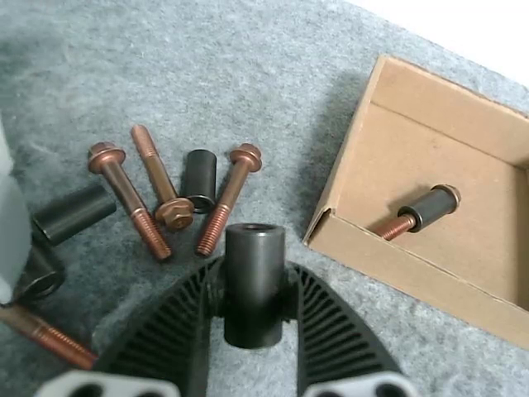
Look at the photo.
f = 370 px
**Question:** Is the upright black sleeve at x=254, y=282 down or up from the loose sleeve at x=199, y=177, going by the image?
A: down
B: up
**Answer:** A

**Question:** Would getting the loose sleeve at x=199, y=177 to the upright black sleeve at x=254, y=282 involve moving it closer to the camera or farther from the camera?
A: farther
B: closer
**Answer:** B

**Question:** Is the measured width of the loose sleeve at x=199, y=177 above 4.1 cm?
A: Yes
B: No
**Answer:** B

